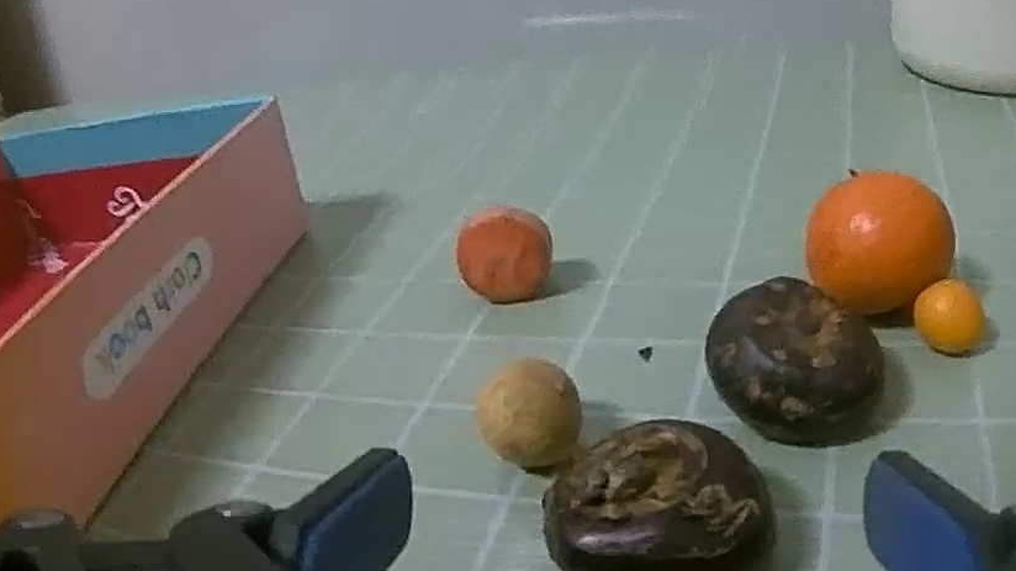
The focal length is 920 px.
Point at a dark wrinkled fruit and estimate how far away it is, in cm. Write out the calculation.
Pixel: (661, 514)
Edge pixels: (544, 494), (774, 530)
Size in the image = √((774 - 544)² + (530 - 494)²) = 233 px
Real size ≈ 4.6 cm
Depth = focal length · real size / size in the image = 920 · 4.6 / 233 = 18.2 cm
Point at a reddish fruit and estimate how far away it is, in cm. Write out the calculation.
Pixel: (503, 252)
Edge pixels: (455, 254), (551, 254)
Size in the image = 551 - 455 = 96 px
Real size ≈ 3.1 cm
Depth = focal length · real size / size in the image = 920 · 3.1 / 96 = 29.7 cm
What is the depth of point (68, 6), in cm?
68.1
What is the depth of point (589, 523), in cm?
16.7
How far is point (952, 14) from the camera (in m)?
0.403
